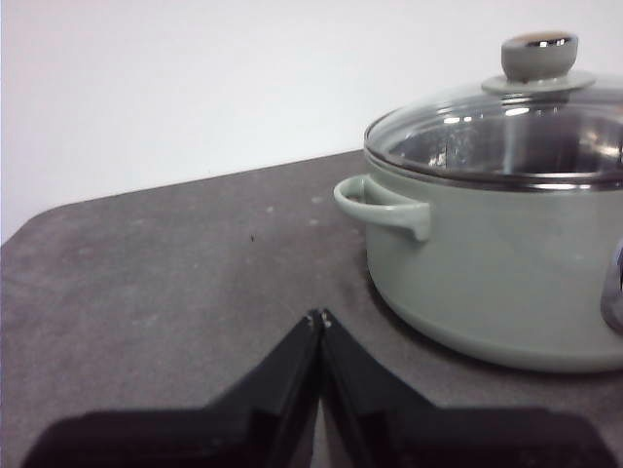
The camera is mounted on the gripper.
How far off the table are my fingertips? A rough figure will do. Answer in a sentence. I'd estimate 6 inches.
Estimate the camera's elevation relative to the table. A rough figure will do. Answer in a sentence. It's 9 inches up.
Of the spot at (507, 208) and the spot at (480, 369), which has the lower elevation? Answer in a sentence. The spot at (480, 369) is lower.
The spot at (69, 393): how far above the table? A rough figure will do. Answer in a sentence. It's 0 inches up.
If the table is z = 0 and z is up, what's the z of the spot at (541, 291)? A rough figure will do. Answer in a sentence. Its height is 3 inches.
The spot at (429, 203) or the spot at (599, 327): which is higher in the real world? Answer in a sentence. The spot at (429, 203) is higher.
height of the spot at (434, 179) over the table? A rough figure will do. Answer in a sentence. Its height is 5 inches.
